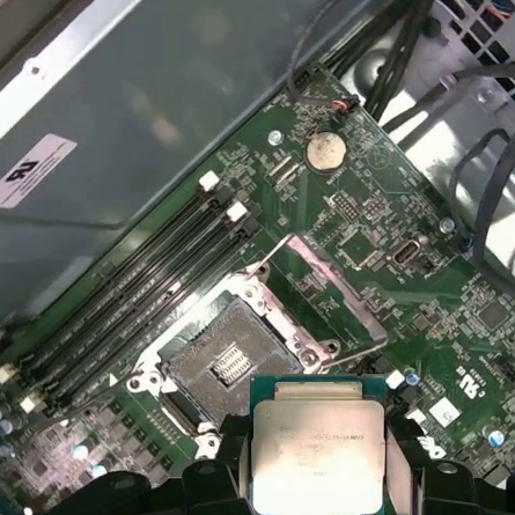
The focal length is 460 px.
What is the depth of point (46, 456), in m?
0.257
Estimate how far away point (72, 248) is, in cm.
21.5
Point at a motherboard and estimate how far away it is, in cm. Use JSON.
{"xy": [477, 357], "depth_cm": 24.5}
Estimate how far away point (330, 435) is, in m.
0.143
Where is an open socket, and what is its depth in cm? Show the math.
Pixel: (227, 363)
Endpoints: (171, 419), (285, 309)
Span in pixels = sqrt((285 - 171)^2 + (419 - 309)^2) = 158 px
Physical span: about 8.7 cm
Distance = focal length * physical span / span in pixels = 460 * 8.7 / 158 = 25.3 cm
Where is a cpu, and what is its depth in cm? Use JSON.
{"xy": [318, 453], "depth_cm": 14.3}
